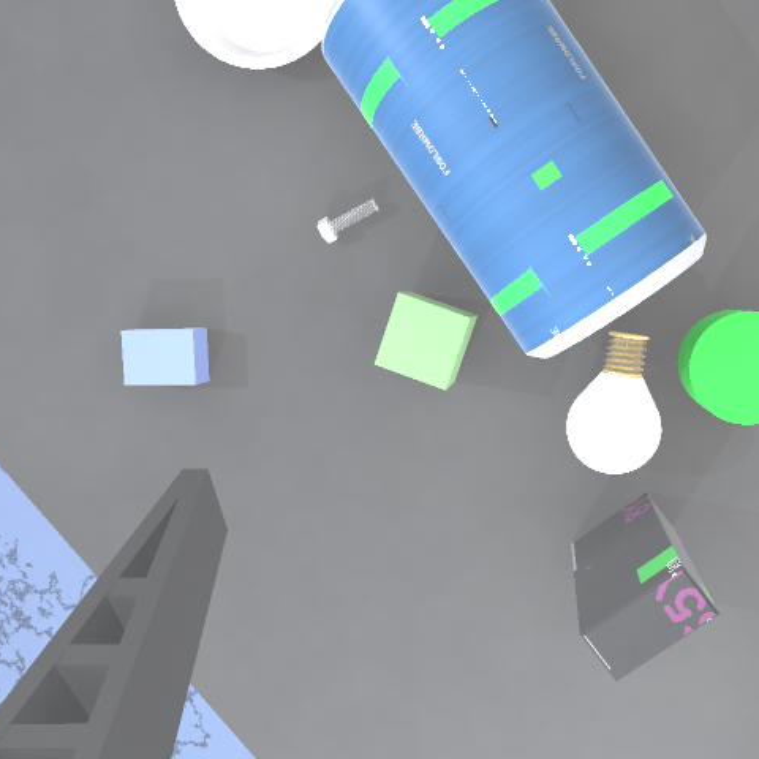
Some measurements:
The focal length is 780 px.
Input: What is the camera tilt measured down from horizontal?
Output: 76 deg
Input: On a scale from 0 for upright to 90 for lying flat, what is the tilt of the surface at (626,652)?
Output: 90 deg
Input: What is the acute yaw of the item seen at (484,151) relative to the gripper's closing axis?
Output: 56 deg
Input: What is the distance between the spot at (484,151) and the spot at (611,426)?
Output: 4 inches
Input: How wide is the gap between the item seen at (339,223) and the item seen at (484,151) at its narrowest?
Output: 1 inch
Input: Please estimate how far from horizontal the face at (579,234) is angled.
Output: 0 deg
